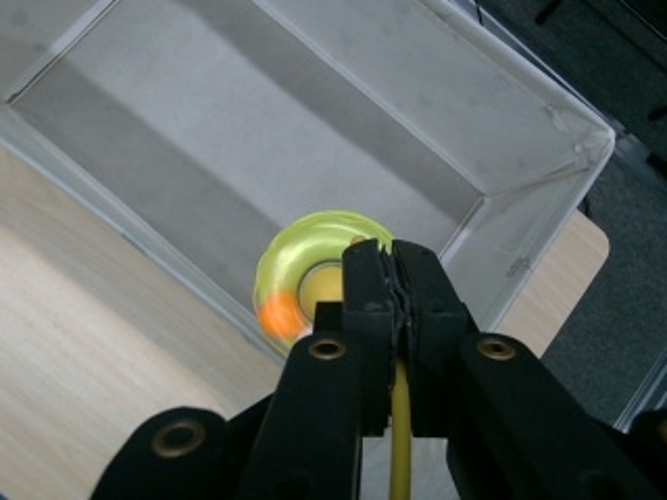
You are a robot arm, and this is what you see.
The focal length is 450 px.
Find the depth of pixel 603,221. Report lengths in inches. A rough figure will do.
48 inches
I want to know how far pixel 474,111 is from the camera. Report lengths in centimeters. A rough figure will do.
42 centimeters
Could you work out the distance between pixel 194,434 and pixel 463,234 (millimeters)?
470 millimeters
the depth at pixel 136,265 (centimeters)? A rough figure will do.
47 centimeters
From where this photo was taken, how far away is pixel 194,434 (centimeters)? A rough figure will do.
6 centimeters
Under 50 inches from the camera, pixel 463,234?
yep
